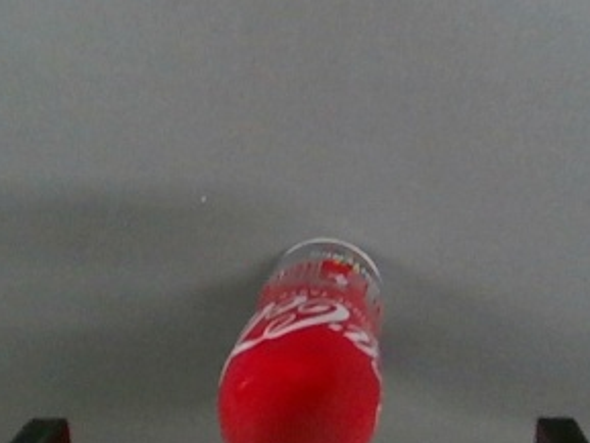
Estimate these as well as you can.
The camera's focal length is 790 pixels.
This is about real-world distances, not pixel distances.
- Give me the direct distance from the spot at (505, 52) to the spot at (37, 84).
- That's roughly 20.4 centimeters.
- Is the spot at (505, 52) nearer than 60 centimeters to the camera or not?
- yes
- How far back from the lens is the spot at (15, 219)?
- The camera is 36.0 centimeters from the spot at (15, 219).
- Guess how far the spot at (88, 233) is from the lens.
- Depth: 35.9 centimeters.
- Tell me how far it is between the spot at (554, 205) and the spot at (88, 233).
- About 20.7 centimeters apart.
